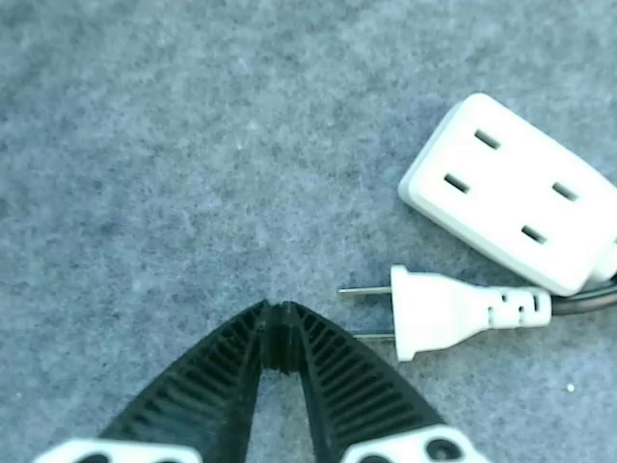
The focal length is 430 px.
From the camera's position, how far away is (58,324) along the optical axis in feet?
0.408

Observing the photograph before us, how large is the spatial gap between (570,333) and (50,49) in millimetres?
164

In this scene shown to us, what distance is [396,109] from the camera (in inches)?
4.68

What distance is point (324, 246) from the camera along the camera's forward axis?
12.1cm

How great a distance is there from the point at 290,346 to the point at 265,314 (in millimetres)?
10

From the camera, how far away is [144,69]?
12.2 cm

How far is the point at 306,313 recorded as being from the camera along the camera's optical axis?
0.111m

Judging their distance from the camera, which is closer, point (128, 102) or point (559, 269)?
point (559, 269)

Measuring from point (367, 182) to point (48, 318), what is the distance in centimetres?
9.9

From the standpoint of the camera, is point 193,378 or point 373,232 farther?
point 373,232

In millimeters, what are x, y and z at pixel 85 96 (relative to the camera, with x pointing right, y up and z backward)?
(-66, 38, -122)

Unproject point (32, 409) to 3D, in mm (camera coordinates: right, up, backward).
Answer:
(-83, -51, -126)

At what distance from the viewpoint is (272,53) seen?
120mm

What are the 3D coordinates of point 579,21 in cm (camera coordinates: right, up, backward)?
(7.0, 5.6, -11.6)

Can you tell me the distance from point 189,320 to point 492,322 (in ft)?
0.265

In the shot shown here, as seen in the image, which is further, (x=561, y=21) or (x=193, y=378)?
(x=561, y=21)

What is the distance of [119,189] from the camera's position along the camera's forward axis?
0.402 ft

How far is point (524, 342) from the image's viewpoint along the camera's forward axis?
11.9 centimetres

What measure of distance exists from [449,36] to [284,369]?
0.099 m

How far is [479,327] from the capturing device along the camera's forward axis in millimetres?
108

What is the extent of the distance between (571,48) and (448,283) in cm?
7.1
